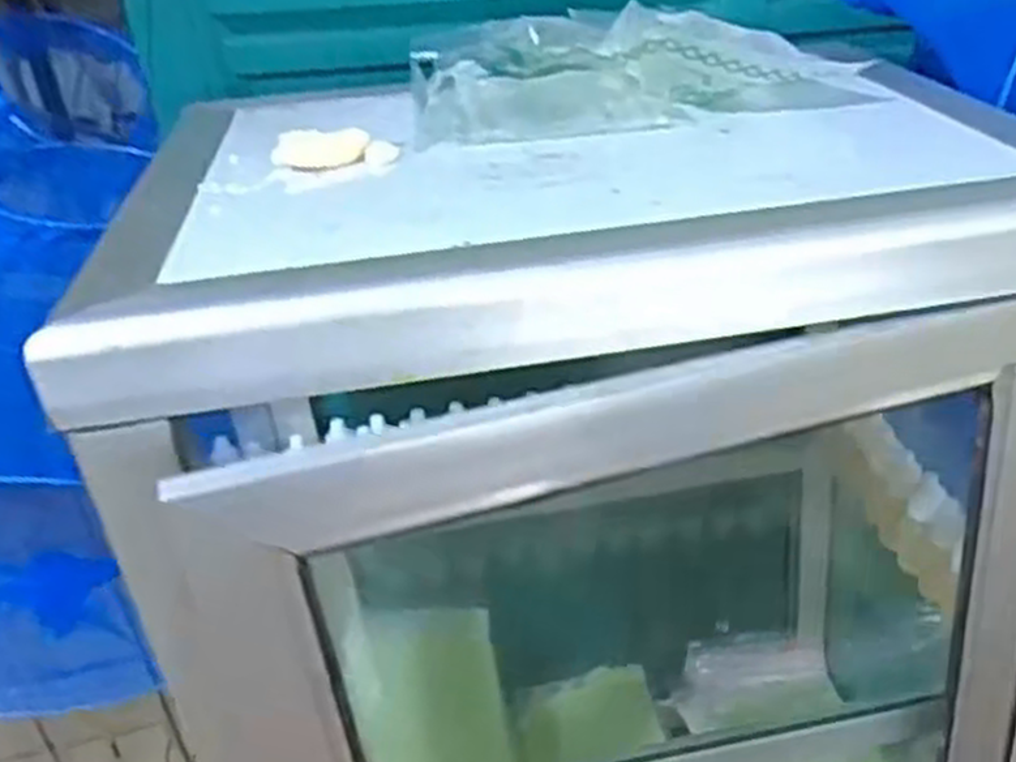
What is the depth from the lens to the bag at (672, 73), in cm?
48.0
